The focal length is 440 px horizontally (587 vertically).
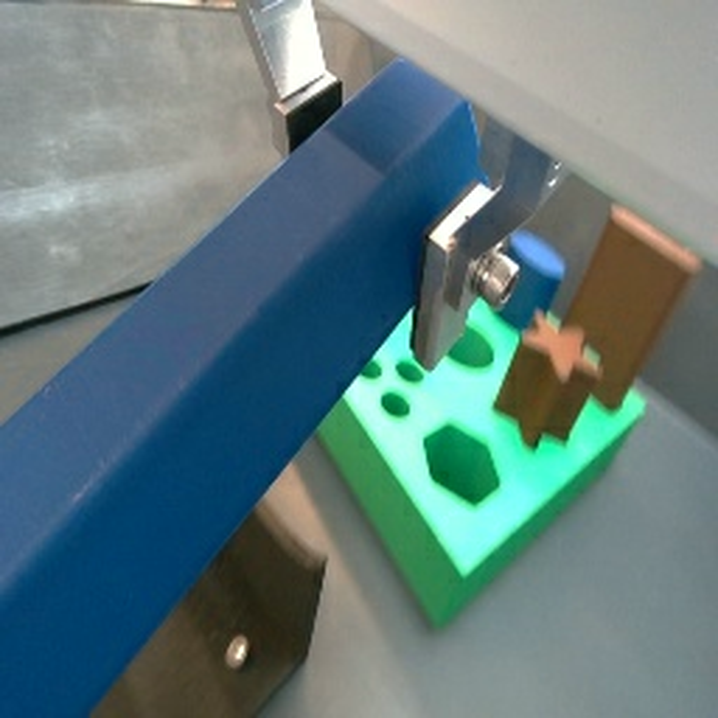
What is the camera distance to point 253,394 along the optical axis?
0.351 feet

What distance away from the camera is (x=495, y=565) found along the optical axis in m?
0.272

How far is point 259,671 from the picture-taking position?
22.5 cm

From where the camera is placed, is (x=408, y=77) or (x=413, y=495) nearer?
(x=408, y=77)

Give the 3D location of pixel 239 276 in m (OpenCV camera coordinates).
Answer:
(-0.027, -0.015, 0.107)

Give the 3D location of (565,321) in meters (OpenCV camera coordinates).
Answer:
(0.176, -0.023, 0.357)

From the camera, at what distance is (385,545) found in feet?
0.947

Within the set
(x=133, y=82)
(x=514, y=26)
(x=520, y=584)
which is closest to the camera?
(x=514, y=26)

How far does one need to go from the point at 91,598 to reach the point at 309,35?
5.60 inches

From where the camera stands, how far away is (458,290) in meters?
0.128

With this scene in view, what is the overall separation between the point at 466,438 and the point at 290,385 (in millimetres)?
213

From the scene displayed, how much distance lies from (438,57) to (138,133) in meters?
0.418

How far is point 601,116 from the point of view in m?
0.061

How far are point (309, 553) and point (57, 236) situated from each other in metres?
0.313

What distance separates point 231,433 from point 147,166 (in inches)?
14.93

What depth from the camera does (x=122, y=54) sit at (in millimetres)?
413

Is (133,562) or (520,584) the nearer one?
(133,562)

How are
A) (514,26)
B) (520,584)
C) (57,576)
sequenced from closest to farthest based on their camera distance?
1. (514,26)
2. (57,576)
3. (520,584)

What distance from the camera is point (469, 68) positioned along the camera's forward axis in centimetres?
7.3

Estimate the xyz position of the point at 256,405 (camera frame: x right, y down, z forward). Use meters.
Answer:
(-0.023, 0.009, 0.109)

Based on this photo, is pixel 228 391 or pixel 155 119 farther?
pixel 155 119

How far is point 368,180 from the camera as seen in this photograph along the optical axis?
11.7cm

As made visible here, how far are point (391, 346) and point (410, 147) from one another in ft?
0.724
